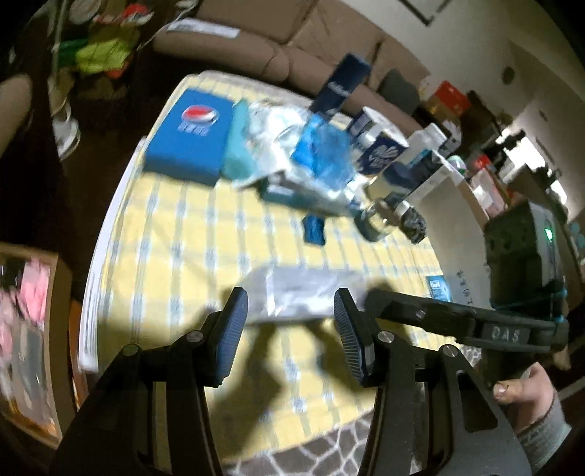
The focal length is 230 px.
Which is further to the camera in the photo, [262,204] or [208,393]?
[262,204]

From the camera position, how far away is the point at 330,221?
0.260 m

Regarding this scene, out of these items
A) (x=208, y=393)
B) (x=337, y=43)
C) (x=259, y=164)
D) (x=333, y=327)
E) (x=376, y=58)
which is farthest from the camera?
(x=376, y=58)

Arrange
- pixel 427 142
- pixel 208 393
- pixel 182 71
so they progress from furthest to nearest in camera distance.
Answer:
pixel 182 71, pixel 427 142, pixel 208 393

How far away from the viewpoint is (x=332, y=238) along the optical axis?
24.7 cm

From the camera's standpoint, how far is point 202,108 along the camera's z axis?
0.736ft

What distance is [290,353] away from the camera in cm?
15.8

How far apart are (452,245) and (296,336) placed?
1.174 ft

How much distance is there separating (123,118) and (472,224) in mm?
1195

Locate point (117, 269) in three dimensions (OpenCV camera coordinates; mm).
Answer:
(-127, 23, 127)

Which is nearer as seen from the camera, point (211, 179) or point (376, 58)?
point (211, 179)

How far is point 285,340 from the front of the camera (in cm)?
16.3

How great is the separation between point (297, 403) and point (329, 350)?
54 mm

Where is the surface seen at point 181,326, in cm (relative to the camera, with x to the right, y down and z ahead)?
(-7.5, 6.1, 13.3)

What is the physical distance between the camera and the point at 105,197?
1.618 ft

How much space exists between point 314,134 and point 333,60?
1299 millimetres

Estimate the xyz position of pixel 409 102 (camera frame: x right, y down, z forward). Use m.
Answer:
(0.893, -1.026, 1.325)

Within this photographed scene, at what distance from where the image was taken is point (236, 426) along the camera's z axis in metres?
0.110

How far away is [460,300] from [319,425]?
346 millimetres

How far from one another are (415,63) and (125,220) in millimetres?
2013

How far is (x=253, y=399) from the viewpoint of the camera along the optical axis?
0.417 ft

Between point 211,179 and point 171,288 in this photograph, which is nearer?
point 171,288

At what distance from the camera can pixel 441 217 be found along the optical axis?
0.379 meters
